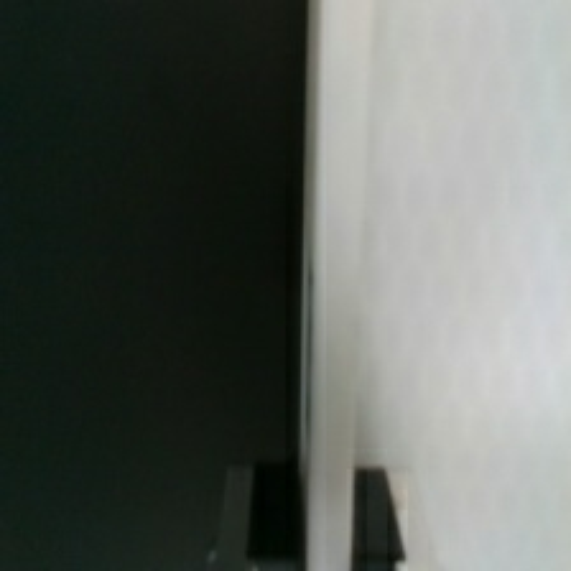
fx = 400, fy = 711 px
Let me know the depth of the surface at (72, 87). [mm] 97 millimetres.
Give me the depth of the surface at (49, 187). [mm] 100 millimetres.
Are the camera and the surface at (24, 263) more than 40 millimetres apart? Yes.
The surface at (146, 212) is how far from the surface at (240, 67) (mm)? 31 millimetres.
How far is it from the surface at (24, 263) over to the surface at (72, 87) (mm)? 29 millimetres.
